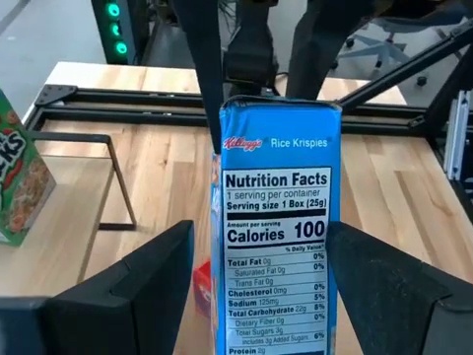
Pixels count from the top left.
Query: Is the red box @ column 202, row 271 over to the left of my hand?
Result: Yep
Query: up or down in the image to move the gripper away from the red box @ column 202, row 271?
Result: Up
